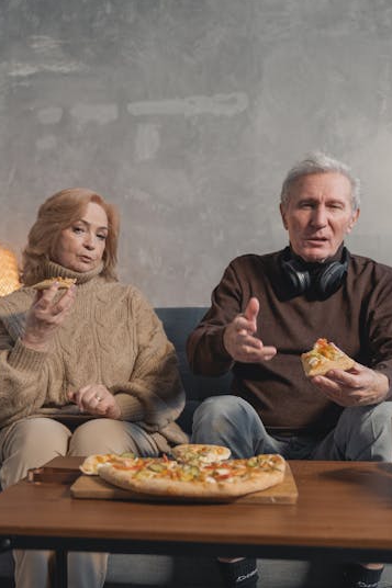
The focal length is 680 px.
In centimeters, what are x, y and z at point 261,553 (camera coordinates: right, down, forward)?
(8, 33, 85)

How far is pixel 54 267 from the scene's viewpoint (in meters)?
2.06

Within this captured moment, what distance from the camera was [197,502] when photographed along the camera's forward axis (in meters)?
1.00

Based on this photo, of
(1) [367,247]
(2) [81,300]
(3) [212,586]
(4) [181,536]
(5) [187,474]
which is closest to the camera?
(4) [181,536]

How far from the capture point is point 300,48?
10.9ft

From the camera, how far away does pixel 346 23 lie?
10.8ft

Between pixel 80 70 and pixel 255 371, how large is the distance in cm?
217

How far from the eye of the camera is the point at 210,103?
11.0ft

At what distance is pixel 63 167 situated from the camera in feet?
11.2

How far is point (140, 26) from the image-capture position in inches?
134

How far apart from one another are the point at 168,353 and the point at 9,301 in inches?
19.4

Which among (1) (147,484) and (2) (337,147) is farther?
(2) (337,147)

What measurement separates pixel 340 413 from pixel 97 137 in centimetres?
214

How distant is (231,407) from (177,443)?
357 millimetres

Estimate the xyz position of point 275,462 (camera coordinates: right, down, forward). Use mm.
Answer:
(131, 280, 1125)

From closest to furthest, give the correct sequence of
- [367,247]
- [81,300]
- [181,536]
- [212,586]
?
[181,536] < [212,586] < [81,300] < [367,247]

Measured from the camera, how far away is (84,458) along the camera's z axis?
4.23 feet

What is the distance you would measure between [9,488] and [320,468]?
0.55 metres

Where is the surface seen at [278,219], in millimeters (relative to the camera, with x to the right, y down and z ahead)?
(397, -357, 3311)

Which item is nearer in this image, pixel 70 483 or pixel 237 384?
pixel 70 483

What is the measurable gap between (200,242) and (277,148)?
582 mm

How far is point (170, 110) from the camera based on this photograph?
3366mm

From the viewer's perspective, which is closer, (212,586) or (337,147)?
(212,586)
